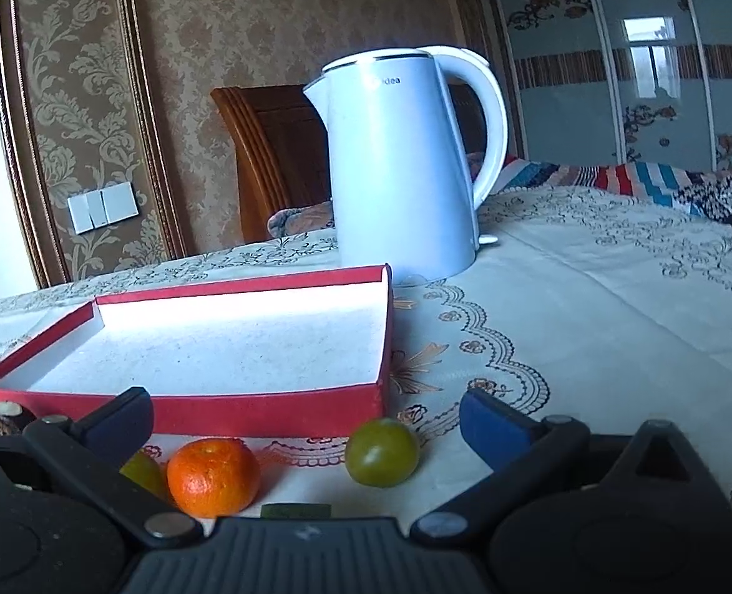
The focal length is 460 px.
* **the spot at pixel (273, 353) observed depth:** 0.347 meters.
* **distance from the spot at pixel (132, 49) to the spot at pixel (384, 129):** 0.947 meters.
* **distance camera to the spot at pixel (666, 339):** 0.277 meters.
* **range the spot at pixel (441, 462) to the spot at pixel (501, 495):** 0.159 meters.
* **more remote of the spot at pixel (501, 495) and the spot at pixel (132, 49):** The spot at pixel (132, 49).
* **depth reading for the spot at pixel (441, 462):** 0.216 meters.
